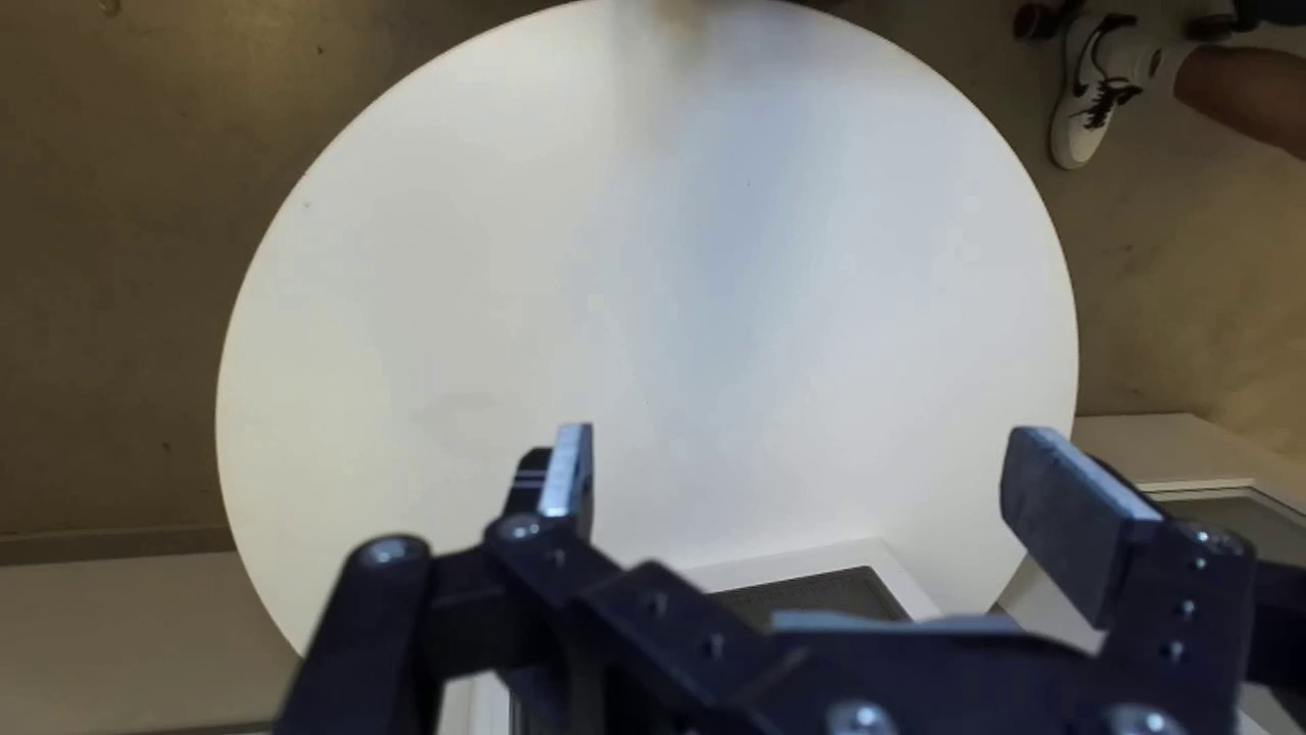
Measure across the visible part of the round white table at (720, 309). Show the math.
Physical size ≈ 84.1 cm
Opposite edges: (225, 339), (1071, 289)
Apparent size = √((1071 - 225)² + (339 - 289)²) = 847 px
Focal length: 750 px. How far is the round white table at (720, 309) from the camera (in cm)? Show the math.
Depth = focal length × physical size / apparent size = 750 × 84.1 / 847 = 74.5 cm
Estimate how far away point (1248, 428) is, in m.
1.79
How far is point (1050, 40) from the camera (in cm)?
141.9
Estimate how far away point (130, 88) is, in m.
1.25
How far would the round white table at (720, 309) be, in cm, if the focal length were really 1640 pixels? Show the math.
Depth = focal length × physical size / apparent size = 1640 × 84.1 / 847 = 162.8 cm
